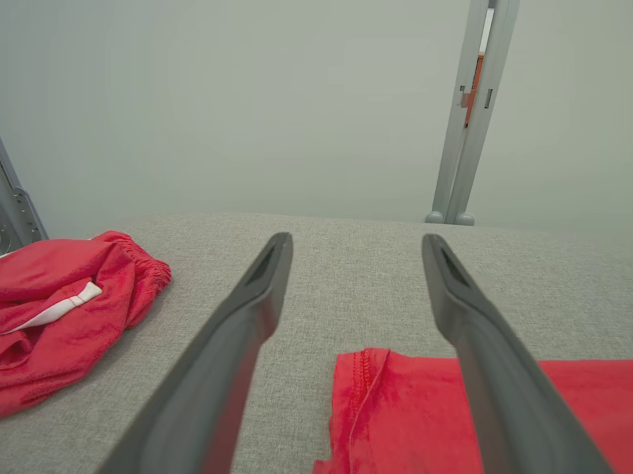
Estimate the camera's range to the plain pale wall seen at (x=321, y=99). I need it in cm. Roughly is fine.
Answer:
60 cm
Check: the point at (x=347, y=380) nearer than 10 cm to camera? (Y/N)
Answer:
N
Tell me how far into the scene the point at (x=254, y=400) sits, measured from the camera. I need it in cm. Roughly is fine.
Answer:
20 cm
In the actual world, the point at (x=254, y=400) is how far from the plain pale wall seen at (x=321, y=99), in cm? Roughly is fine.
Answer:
54 cm
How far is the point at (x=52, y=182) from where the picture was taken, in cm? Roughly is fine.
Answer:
79 cm
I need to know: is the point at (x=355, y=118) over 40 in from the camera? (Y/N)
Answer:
N
